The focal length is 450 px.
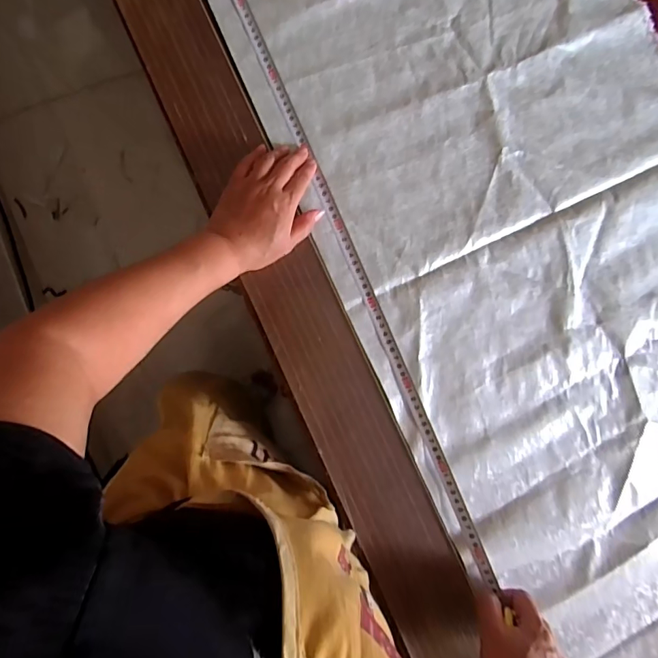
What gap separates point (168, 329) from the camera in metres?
0.41

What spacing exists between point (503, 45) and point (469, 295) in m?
0.33

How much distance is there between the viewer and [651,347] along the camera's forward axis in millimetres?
606

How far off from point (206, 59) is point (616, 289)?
1.890ft

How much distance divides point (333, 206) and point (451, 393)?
0.850 ft

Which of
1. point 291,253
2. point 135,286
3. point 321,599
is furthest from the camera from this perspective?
point 291,253

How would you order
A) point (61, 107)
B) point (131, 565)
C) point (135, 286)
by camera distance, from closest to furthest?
point (131, 565) → point (135, 286) → point (61, 107)

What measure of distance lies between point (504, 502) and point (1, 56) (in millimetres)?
2254

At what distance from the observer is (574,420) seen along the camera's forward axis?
0.59 m

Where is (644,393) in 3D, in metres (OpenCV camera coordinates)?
(0.378, 0.071, 0.603)

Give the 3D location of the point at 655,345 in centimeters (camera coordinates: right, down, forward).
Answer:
(40.0, 1.3, 60.7)

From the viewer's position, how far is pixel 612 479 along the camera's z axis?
23.39 inches

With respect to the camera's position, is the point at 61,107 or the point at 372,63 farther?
the point at 61,107

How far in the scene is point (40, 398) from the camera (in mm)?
259

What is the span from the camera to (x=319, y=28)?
51.3cm

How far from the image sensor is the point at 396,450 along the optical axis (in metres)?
0.55

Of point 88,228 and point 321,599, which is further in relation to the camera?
point 88,228

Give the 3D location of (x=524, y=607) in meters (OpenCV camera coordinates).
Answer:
(0.196, 0.277, 0.531)

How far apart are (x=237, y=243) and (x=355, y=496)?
12.16 inches

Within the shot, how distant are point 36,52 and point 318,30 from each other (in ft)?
6.36

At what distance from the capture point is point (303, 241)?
1.693 ft

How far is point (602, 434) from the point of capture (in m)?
0.59

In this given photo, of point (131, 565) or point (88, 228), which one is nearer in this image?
point (131, 565)
